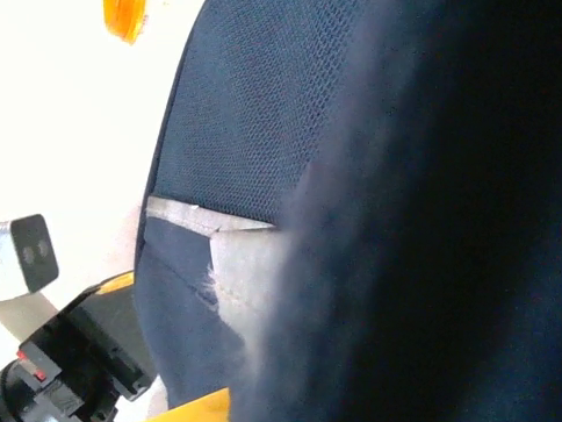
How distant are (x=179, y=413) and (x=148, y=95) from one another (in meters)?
0.753

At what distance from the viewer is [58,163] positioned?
2.287ft

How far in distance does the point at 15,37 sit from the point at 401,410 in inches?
30.55

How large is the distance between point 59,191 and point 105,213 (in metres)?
0.074

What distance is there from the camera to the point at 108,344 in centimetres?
25.3

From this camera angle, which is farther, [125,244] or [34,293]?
[125,244]

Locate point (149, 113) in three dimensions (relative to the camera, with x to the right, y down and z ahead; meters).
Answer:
(-0.219, -0.161, 0.767)

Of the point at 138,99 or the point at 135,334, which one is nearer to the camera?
the point at 135,334

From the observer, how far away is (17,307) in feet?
0.814

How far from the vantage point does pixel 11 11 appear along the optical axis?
0.661 metres

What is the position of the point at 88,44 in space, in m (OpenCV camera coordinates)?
(-0.296, -0.256, 0.716)

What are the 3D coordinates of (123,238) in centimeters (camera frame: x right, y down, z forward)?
(-25.8, 4.6, 75.0)

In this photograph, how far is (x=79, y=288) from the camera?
71.4 centimetres

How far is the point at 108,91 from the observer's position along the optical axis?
28.85 inches

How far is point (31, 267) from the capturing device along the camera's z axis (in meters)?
0.250

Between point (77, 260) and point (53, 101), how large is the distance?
243 millimetres

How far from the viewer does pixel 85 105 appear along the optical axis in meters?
0.715

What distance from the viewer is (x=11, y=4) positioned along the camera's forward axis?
0.661 metres

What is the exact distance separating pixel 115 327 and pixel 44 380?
1.67 inches

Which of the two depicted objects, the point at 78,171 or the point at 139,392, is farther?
the point at 78,171

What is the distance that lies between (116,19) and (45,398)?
0.379 meters
